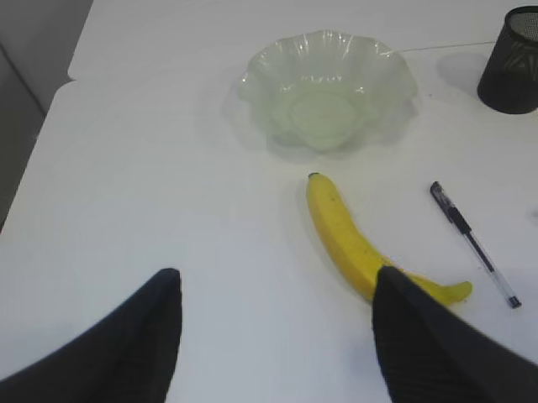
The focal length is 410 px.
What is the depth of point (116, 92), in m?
0.609
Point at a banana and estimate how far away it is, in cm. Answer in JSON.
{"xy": [345, 235], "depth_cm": 39.7}
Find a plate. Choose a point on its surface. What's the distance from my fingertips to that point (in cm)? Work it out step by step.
Where the fingertips would meet: pixel (277, 296), depth ≈ 12.0 cm
Plate: pixel (252, 83), depth ≈ 55.1 cm
Forward = object depth − fingertip depth = 55.1 − 12.0 = 43.1 cm
Right of the fingertips ≈ -2.5 cm
Down from the fingertips ≈ -17.1 cm
Total distance = √(forward² + right² + down²) = √(43.1² + (-2.5)² + (-17.1)²) = 46.4 cm
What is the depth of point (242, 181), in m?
0.492
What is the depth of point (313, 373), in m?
0.359
